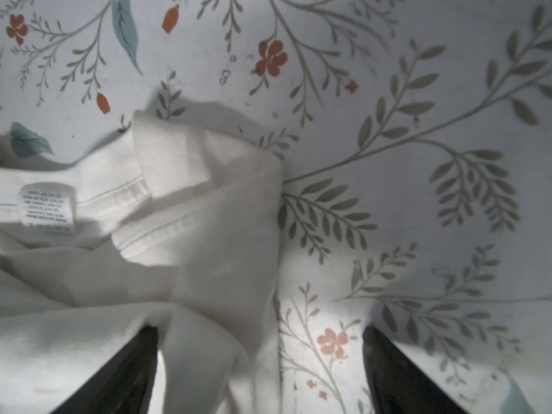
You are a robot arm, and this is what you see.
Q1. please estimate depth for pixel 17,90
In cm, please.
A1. Estimated at 12.3 cm.

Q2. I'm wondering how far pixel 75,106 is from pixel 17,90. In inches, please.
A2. Roughly 1.7 in in a straight line.

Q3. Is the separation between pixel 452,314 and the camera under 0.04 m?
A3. No.

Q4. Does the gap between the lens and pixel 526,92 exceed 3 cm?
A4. Yes.

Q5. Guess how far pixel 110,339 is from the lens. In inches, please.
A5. Somewhere near 3.4 in.

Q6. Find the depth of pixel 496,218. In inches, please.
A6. I'd estimate 3.5 in.

